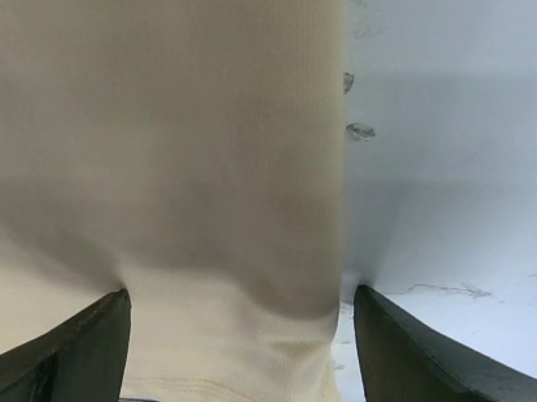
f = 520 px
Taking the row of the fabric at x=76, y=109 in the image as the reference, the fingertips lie below it.
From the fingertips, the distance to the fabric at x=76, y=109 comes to 7.4 centimetres.
